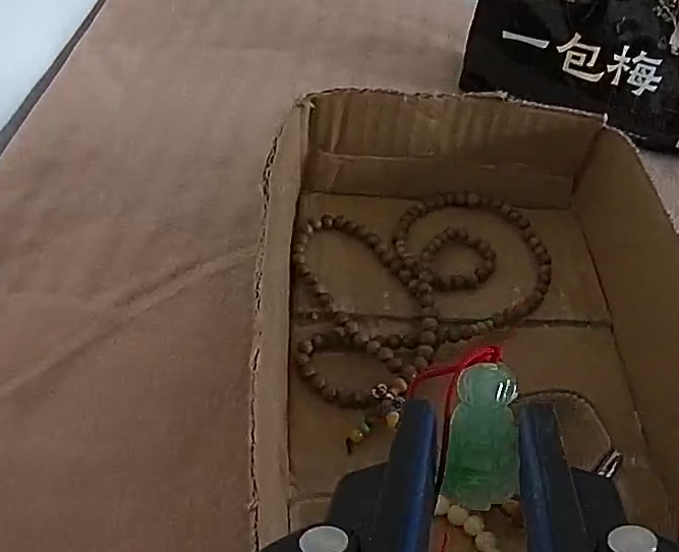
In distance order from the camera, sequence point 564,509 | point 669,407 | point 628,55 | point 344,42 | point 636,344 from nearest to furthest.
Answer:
point 564,509 < point 669,407 < point 636,344 < point 628,55 < point 344,42

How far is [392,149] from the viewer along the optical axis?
0.31m

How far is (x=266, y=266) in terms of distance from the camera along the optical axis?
0.759 feet

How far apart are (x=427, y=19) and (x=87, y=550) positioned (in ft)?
1.43

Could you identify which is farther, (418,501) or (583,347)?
(583,347)

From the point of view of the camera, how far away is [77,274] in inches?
11.37

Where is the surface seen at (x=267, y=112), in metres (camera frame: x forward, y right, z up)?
(0.376, -0.047, 0.099)

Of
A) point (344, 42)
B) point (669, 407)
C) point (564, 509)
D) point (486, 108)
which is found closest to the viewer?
point (564, 509)

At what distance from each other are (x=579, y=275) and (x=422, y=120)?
4.40 inches

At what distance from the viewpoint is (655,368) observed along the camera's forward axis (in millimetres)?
250

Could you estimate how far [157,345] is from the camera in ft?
0.88

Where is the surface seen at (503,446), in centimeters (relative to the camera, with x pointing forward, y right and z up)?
(11.6, 3.1, -3.3)

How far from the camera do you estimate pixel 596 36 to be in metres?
0.35

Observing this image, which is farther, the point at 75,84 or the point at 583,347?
the point at 75,84

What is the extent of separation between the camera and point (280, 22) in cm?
45.0

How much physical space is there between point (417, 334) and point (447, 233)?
6.4 cm

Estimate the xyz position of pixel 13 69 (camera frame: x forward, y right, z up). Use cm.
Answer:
(36.2, -22.3, 13.1)

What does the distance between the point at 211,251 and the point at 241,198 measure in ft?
0.13

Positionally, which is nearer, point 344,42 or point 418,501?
point 418,501

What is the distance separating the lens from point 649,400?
0.816ft

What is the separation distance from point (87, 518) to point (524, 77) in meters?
0.35

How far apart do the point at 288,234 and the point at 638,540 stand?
0.23 metres

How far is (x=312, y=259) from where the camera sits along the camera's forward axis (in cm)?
29.6
